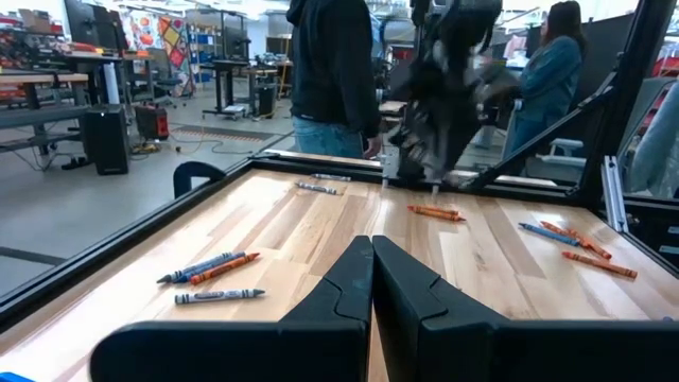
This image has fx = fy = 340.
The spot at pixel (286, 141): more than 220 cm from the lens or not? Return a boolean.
true
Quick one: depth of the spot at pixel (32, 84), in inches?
129.0 in
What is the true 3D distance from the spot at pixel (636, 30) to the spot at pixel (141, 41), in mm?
5280 mm
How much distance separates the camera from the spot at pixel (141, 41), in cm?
447.1 cm
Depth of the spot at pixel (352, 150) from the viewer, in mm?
1170 mm
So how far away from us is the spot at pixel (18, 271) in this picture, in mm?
1821 mm
